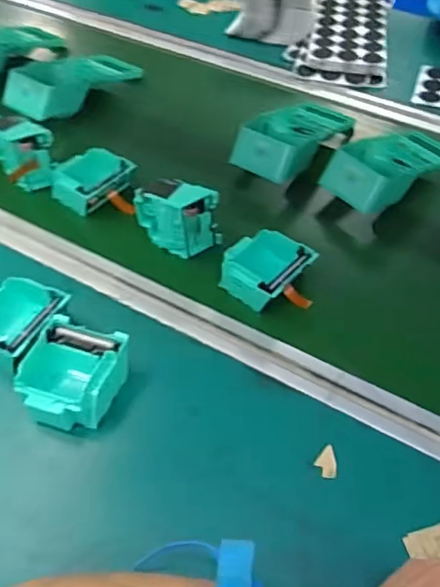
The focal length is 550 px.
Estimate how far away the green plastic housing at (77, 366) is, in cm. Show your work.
Opposite edges: (84, 327), (54, 429)
Actual span: about 9.0 cm
Apparent span = sqrt((84 - 54)^2 + (429 - 327)^2) = 106 px
Distance from the camera = focal length * actual span / apparent span = 550 * 9.0 / 106 = 46.7 cm
